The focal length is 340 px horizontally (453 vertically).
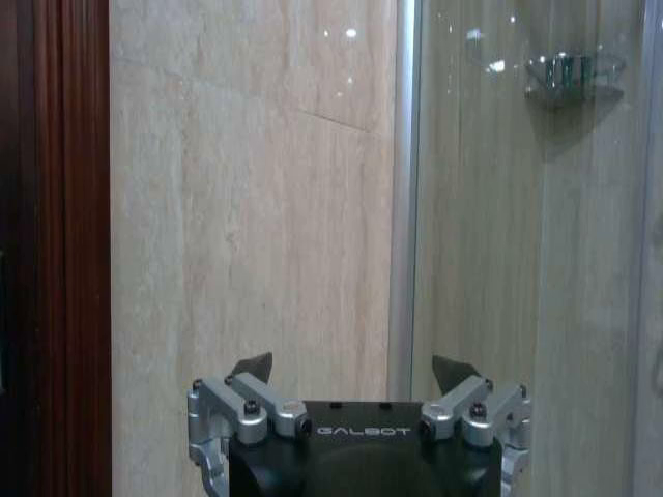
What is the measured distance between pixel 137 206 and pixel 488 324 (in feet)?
1.695

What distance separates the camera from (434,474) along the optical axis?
4.01 inches

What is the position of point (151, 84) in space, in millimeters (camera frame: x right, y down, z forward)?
(-219, -152, 404)

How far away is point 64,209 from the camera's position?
0.351 meters

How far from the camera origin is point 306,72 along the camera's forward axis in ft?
1.721

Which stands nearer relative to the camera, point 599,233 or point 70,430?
point 70,430

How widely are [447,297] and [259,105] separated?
39.1 centimetres

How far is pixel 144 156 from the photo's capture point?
1.320 ft

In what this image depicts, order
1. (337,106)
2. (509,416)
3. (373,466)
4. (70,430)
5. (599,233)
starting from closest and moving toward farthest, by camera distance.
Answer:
1. (373,466)
2. (509,416)
3. (70,430)
4. (599,233)
5. (337,106)

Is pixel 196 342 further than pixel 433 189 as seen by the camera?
No

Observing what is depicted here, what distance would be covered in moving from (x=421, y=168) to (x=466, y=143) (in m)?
0.088

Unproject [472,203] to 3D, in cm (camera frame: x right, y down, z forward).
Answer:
(23.1, -6.3, 56.5)

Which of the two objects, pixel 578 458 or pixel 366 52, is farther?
pixel 366 52

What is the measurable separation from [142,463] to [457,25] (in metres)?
0.690

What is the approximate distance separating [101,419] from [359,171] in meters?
0.446

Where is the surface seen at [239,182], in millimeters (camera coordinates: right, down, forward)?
(-132, -74, 471)

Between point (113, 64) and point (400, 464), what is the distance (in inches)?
17.29

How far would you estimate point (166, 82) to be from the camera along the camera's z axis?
413mm

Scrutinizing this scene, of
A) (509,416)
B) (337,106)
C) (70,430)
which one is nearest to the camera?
(509,416)

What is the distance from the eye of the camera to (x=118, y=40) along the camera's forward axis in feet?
1.256

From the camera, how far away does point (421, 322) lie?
24.87 inches

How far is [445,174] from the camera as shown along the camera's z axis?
601 mm

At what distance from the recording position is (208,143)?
1.459ft
